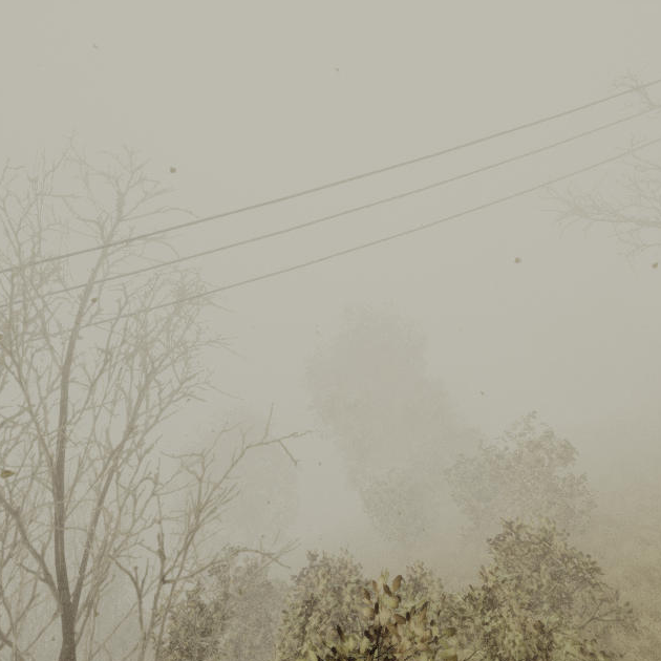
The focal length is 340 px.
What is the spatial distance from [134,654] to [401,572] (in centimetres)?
1612

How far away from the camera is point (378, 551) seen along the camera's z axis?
66.0 ft

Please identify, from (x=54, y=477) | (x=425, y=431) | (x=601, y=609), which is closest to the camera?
(x=54, y=477)

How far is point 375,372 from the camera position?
30099mm

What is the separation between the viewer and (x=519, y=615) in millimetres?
4581

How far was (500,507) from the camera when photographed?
15.7 metres

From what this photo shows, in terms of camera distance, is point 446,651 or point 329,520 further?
point 329,520

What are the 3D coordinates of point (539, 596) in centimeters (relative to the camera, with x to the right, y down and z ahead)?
(404, 514, 644)

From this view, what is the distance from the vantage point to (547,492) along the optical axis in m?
11.8

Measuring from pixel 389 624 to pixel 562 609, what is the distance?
18.0 feet

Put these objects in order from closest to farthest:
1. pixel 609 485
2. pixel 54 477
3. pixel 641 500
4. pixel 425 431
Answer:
pixel 54 477 → pixel 641 500 → pixel 609 485 → pixel 425 431

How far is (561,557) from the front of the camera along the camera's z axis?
22.6 ft

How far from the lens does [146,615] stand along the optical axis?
30705mm

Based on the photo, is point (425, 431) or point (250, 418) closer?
point (425, 431)

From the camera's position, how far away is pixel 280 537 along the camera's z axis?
33.9 m

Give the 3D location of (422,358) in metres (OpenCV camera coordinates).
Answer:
(8.03, 2.49, 29.20)

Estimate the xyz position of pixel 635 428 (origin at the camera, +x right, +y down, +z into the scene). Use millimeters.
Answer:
(22414, 7263, 24588)

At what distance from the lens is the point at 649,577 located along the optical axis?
8.16 m

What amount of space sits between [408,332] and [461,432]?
10.1 metres

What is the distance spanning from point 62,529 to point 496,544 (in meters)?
8.75

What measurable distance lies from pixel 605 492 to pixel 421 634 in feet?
51.5

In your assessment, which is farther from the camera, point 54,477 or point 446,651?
point 54,477
